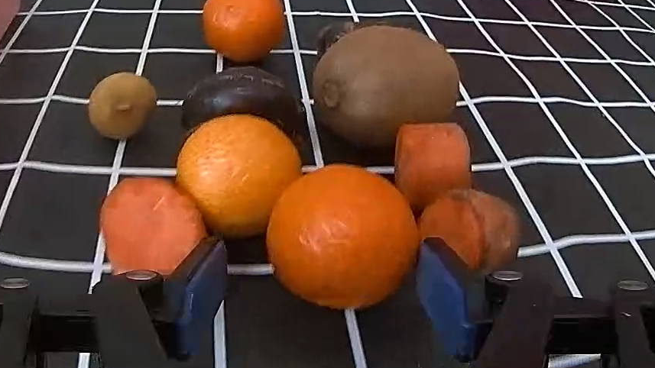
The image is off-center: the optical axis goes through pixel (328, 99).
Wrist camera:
how far is the brown kiwi from the camera along each axis (x right, y down, z forward)? give three numbers in cm.
Answer: 2.4, -1.0, 21.2
